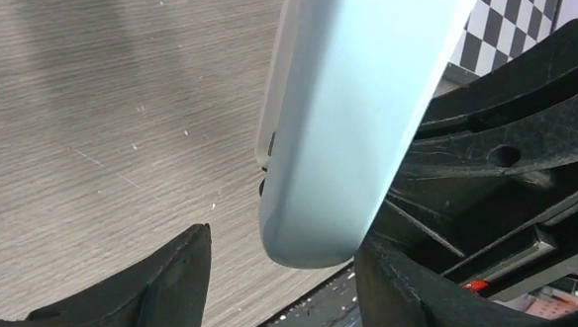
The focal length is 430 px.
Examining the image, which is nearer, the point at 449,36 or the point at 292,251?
the point at 449,36

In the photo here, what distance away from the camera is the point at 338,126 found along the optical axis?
9.0 cm

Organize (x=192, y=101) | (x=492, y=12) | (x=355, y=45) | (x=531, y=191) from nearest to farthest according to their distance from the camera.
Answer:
(x=355, y=45)
(x=531, y=191)
(x=192, y=101)
(x=492, y=12)

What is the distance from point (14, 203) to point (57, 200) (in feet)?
0.068

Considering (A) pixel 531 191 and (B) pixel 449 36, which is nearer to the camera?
(B) pixel 449 36

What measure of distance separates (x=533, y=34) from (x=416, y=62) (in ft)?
1.857

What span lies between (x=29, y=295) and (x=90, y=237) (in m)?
0.044

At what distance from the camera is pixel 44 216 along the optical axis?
229 millimetres

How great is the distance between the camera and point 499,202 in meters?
0.149

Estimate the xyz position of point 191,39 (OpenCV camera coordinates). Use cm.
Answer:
(-6.1, -7.7, 26.9)

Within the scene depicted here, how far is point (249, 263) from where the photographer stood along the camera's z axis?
0.331 metres

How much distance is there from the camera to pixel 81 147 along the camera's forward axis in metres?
0.237

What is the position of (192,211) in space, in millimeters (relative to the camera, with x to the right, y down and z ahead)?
(-66, 33, 290)

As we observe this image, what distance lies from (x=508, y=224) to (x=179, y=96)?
20.0cm

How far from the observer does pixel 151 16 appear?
0.250 m

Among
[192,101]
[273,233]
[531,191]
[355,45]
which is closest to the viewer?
[355,45]

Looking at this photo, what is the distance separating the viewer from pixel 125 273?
0.097 metres

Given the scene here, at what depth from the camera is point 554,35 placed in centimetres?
14.7

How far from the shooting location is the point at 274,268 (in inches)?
13.75

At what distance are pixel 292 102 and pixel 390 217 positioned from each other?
8.5 cm

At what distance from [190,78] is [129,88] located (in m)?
0.040

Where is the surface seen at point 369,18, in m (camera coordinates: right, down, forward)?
(0.014, -0.025, 0.075)

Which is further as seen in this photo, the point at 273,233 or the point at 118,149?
the point at 118,149
